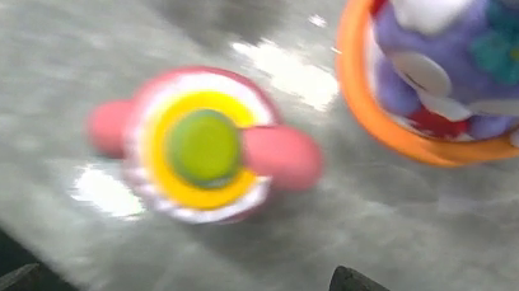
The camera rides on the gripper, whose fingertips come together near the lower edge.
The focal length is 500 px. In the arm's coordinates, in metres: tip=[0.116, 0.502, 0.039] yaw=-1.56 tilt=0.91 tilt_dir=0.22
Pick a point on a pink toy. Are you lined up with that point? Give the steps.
Pink toy: at (204, 145)
Where the gripper would land if it went straight down: (203, 274)
Gap right in the picture ~ 0.017 m
Gap up in the picture ~ 0.033 m
Picture right, in the arm's axes = (cos(yaw), sin(yaw)) = (cos(-1.56), sin(-1.56)) = (0.011, -1.000)
Picture up, in the arm's axes = (-sin(yaw), cos(yaw)) = (1.000, 0.011)
Move = gap right * picture right + gap up * picture up = 0.017 * (0.011, -1.000) + 0.033 * (1.000, 0.011) = (0.033, -0.017) m
New position = tip + move = (0.116, 0.502) + (0.033, -0.017) = (0.149, 0.485) m
Distance to move = sqrt(0.033**2 + (-0.017)**2) = 0.037 m
Lined up (within 0.02 m)? 0.037 >= 0.02, so no
